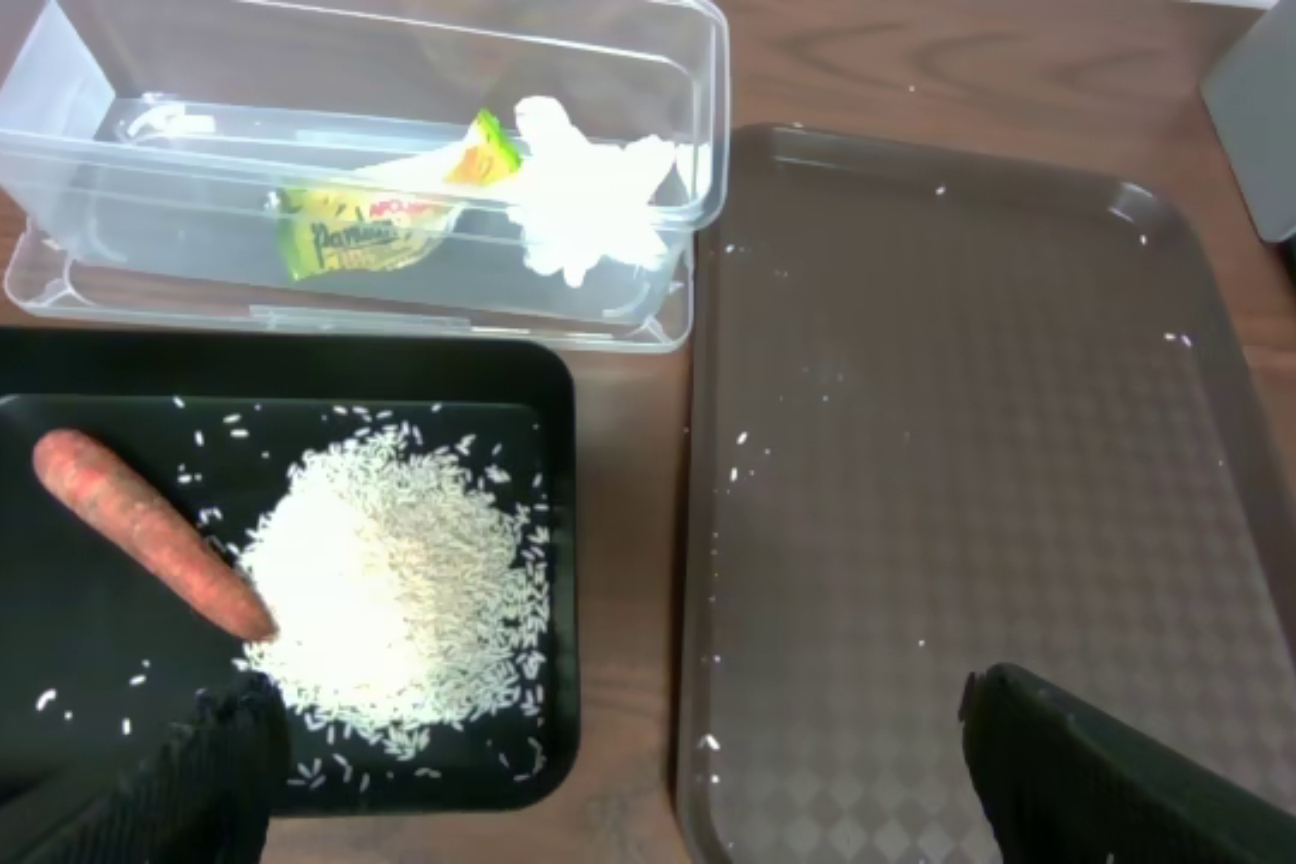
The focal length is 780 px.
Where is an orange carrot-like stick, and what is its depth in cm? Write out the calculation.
Pixel: (90, 478)
Edge pixels: (41, 440), (275, 631)
Size in pixels = √((275 - 41)² + (631 - 440)²) = 302 px
Actual size ≈ 12.3 cm
Depth = focal length × actual size / size in pixels = 780 × 12.3 / 302 = 31.8 cm
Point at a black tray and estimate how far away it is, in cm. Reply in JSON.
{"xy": [3, 610], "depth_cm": 30.4}
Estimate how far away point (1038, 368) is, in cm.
41.5
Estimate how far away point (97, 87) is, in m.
0.392
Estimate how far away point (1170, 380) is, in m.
0.422
